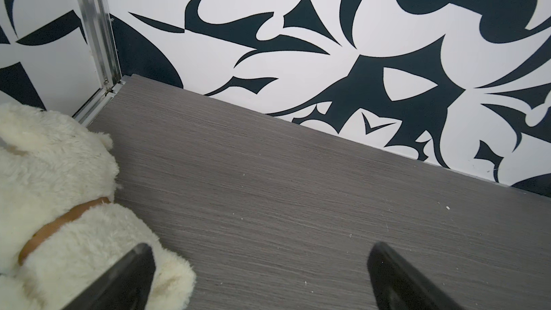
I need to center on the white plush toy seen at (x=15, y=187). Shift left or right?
left
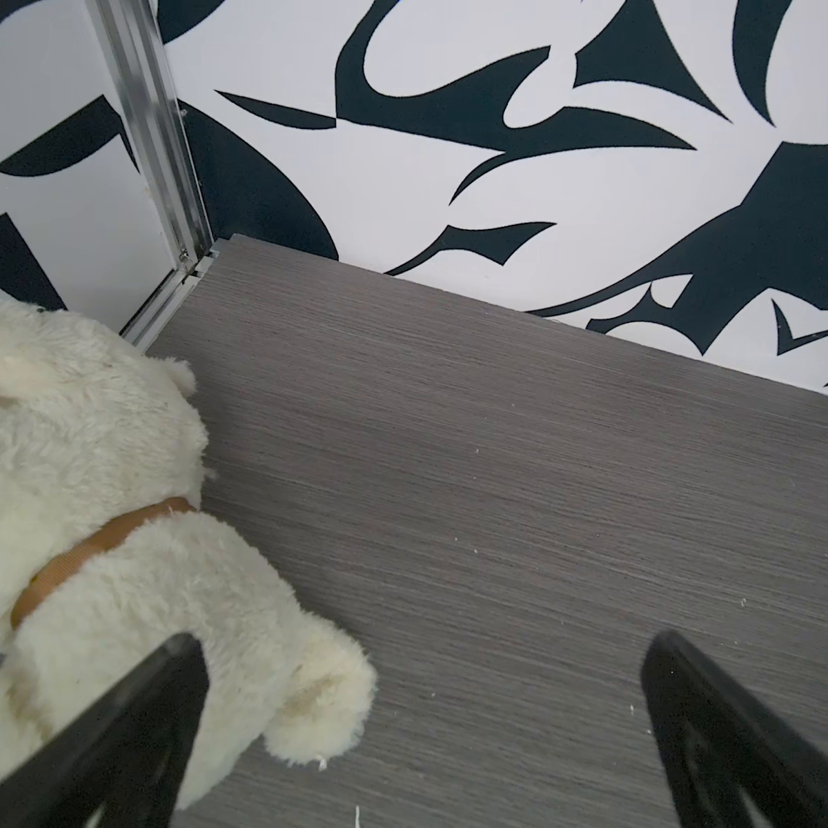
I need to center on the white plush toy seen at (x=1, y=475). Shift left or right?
left
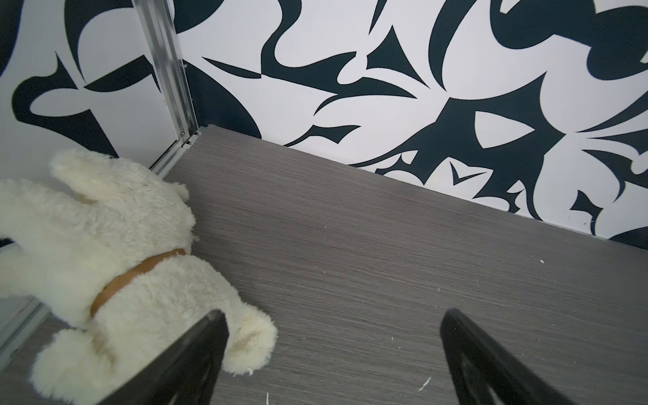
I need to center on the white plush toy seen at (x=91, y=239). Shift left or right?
left
